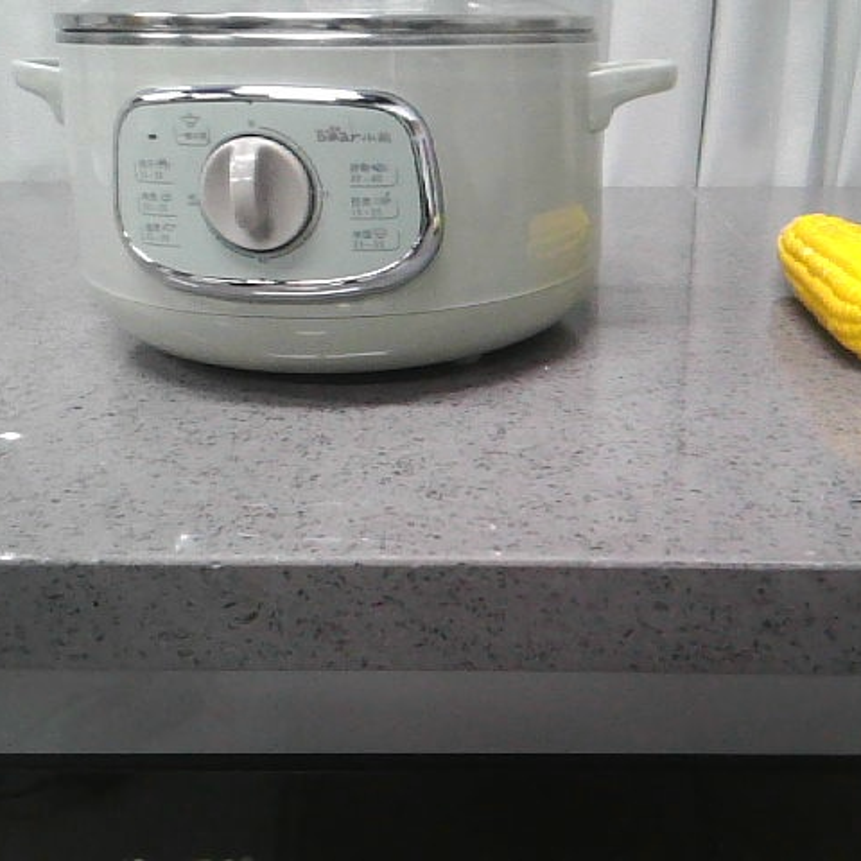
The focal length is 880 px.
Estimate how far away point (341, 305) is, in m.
0.331
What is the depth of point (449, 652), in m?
0.264
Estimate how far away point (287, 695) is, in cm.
29.5
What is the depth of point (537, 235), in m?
0.359
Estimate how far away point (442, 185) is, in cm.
32.7
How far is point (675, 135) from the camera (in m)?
0.814
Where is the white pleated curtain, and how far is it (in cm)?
(763, 94), 81.3 cm
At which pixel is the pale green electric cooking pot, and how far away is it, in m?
(248, 207), 0.297 m
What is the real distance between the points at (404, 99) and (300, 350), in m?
0.100
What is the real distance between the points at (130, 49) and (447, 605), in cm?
22.9
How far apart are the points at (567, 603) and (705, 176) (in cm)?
66.6
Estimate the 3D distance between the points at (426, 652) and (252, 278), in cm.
14.9
